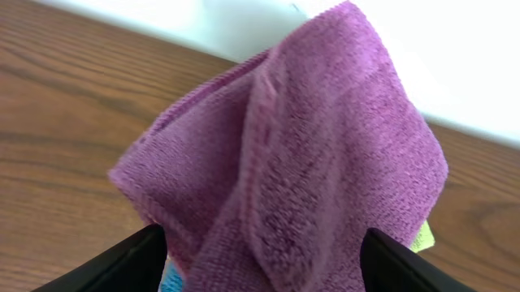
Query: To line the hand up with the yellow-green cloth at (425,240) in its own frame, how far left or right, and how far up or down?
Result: 11.3 cm to the right, 6.6 cm down.
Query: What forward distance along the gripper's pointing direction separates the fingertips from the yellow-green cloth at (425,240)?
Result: ~6.3 cm.
